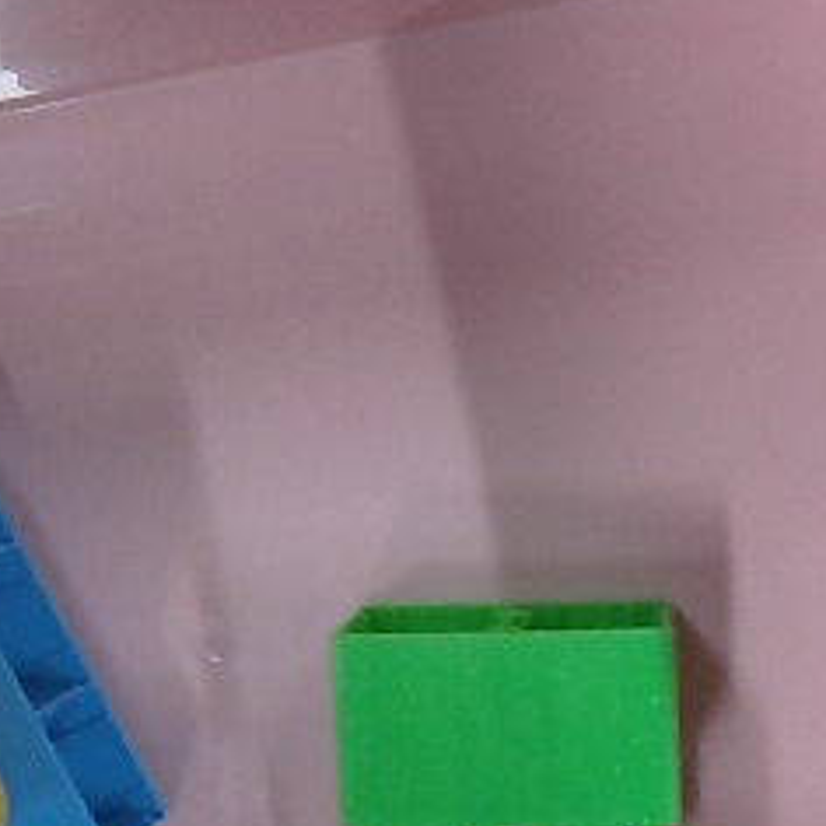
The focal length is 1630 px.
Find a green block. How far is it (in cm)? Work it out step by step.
Position in the image: (495, 719)
Endpoints: (341, 761), (677, 761)
Apparent span = 677 - 341 = 336 px
Real span ≈ 6.2 cm
Distance from the camera = focal length * real span / apparent span = 1630 * 6.2 / 336 = 30.1 cm
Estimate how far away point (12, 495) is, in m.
0.33
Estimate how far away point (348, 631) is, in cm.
30.0
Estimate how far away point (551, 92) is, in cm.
31.7
